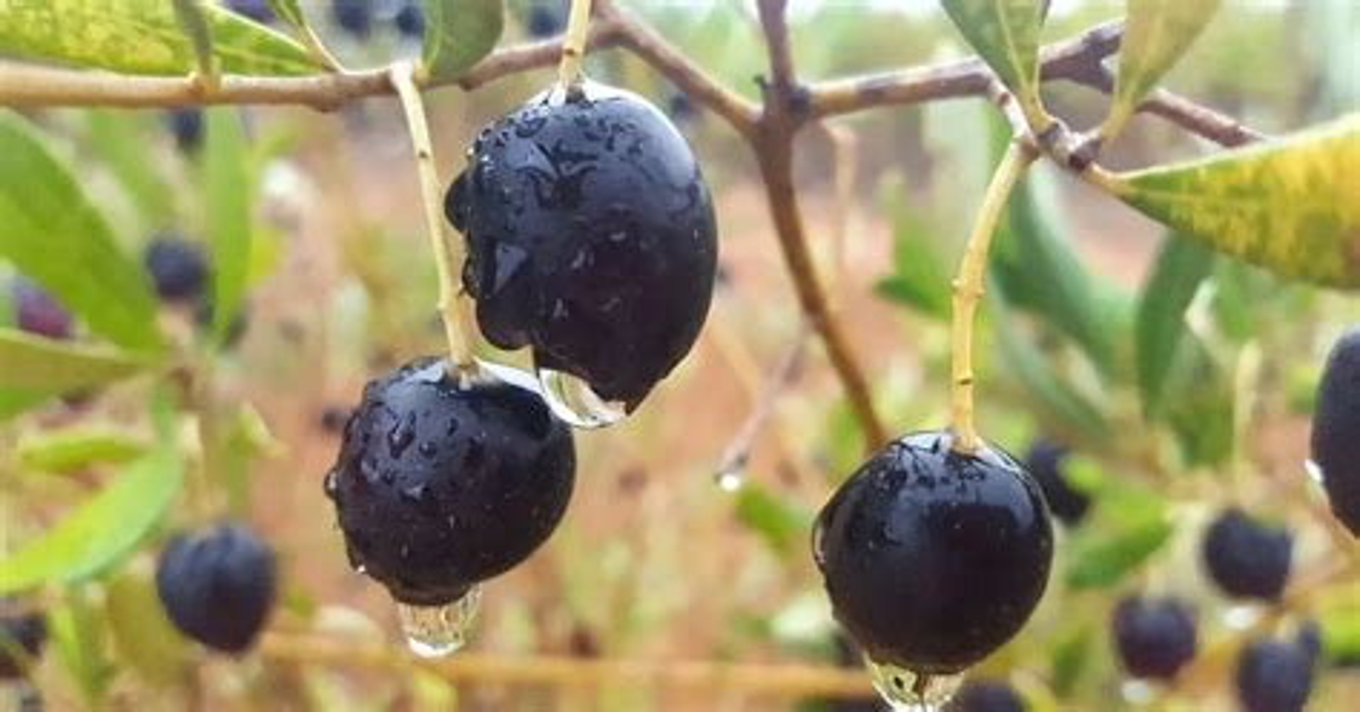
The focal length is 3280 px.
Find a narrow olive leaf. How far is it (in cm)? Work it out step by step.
Location: (228, 213)
Opposite edges: (225, 110), (225, 340)
Size in pixels = 340 - 110 = 230 px
Real size ~ 1.8 cm
Distance from the camera = focal length * real size / size in pixels = 3280 * 1.8 / 230 = 25.7 cm
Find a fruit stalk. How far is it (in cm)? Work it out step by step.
Location: (974, 291)
Opposite edges: (954, 449), (1017, 139)
Size in pixels = sqrt((1017 - 954)**2 + (449 - 139)**2) = 316 px
Real size ~ 1.7 cm
Distance from the camera = focal length * real size / size in pixels = 3280 * 1.7 / 316 = 17.6 cm
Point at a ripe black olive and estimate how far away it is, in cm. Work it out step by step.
Location: (589, 239)
Opposite edges: (543, 96), (641, 400)
Size in pixels = sqrt((641 - 543)**2 + (400 - 96)**2) = 319 px
Real size ~ 1.6 cm
Distance from the camera = focal length * real size / size in pixels = 3280 * 1.6 / 319 = 16.5 cm
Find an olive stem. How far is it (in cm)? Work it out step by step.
Location: (437, 225)
Opposite edges: (403, 64), (469, 371)
Size in pixels = sqrt((469 - 403)**2 + (371 - 64)**2) = 314 px
Real size ~ 1.7 cm
Distance from the camera = focal length * real size / size in pixels = 3280 * 1.7 / 314 = 17.8 cm
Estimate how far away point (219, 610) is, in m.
0.24
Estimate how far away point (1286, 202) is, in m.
0.16
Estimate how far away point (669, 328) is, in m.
0.16
